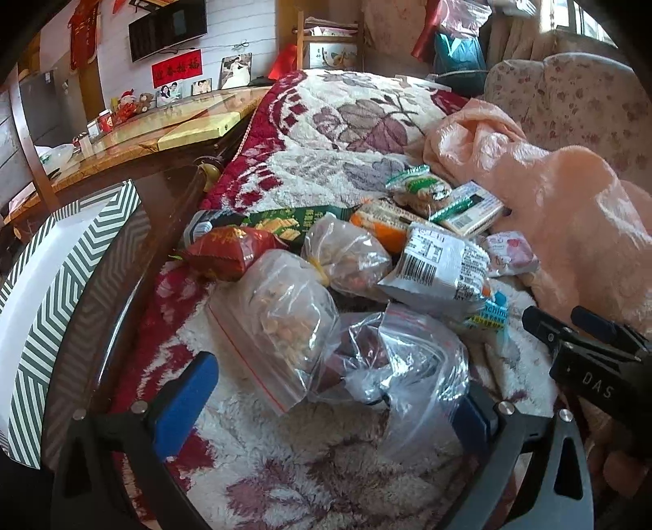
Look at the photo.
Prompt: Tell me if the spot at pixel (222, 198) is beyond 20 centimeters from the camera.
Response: yes

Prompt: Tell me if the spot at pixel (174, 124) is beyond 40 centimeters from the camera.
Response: yes

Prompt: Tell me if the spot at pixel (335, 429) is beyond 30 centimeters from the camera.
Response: no

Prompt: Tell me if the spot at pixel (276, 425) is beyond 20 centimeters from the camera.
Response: no

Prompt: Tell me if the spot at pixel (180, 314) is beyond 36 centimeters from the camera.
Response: no

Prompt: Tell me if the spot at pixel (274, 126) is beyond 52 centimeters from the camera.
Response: no

